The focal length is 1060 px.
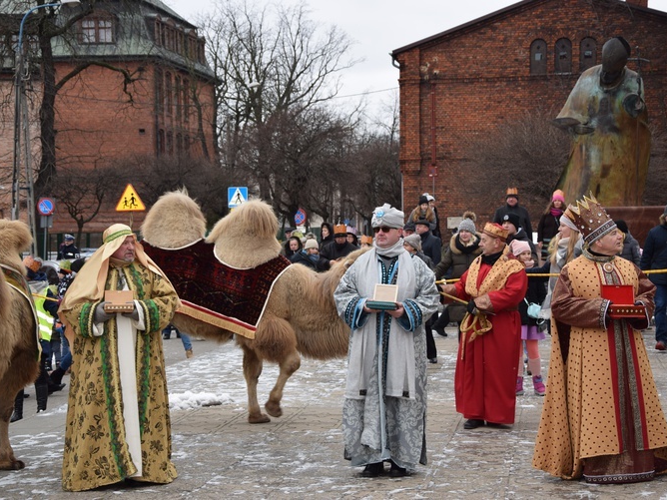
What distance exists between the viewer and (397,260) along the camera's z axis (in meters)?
7.51

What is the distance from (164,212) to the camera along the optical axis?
10.1 m

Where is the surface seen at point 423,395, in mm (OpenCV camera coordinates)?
(626, 1010, 7310)

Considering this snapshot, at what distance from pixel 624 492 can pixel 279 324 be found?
12.3 feet

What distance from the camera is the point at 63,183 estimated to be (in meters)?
47.1

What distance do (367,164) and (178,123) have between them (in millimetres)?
11946

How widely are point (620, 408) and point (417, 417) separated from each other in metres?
1.35

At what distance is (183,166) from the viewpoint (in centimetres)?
4836

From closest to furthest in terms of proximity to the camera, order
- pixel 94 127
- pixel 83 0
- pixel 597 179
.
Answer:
1. pixel 597 179
2. pixel 83 0
3. pixel 94 127

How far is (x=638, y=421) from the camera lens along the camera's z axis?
6884mm

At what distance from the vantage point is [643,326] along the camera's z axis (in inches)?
278

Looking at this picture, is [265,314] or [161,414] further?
[265,314]

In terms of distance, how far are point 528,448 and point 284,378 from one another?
7.73ft

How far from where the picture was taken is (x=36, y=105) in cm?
4270

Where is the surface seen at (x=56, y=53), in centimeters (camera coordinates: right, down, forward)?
(-1465, -1040, 5601)

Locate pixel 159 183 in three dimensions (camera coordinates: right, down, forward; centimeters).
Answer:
(-796, -306, 4834)

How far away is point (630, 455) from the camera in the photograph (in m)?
6.89

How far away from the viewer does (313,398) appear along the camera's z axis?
11081 mm

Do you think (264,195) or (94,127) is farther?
(94,127)

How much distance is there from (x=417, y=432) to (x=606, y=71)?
11.2 metres

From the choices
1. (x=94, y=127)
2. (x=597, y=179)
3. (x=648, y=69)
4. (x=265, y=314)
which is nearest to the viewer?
(x=265, y=314)

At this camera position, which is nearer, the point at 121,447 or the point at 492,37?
the point at 121,447

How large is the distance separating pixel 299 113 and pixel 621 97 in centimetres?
2929
